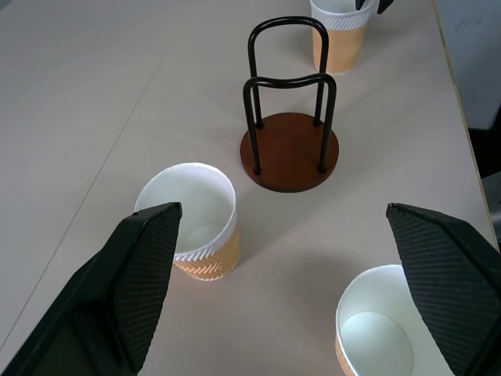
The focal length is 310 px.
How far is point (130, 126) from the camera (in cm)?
37.8
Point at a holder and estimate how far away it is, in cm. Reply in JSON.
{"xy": [291, 139], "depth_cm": 33.4}
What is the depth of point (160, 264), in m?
0.083
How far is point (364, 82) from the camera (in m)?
0.366
